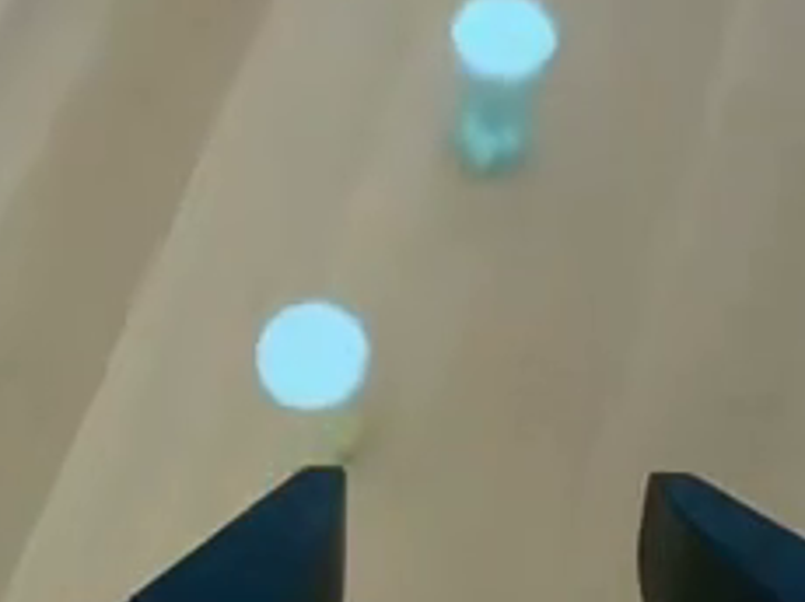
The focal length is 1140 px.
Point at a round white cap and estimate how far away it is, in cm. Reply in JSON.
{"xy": [309, 355], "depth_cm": 26.5}
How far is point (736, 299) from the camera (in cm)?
33.4
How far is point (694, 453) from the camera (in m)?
0.319
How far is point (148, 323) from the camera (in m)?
0.334
